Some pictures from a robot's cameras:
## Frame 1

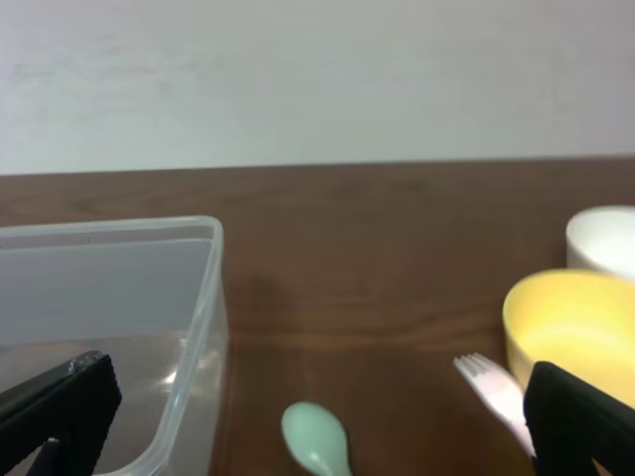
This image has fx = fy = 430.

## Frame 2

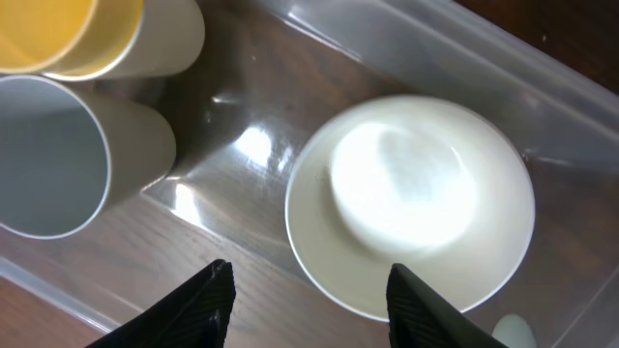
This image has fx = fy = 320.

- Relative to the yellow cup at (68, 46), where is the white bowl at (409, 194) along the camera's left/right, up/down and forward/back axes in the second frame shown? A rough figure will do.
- 149 mm right / 58 mm down / 91 mm forward
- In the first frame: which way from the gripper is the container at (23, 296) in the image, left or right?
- left
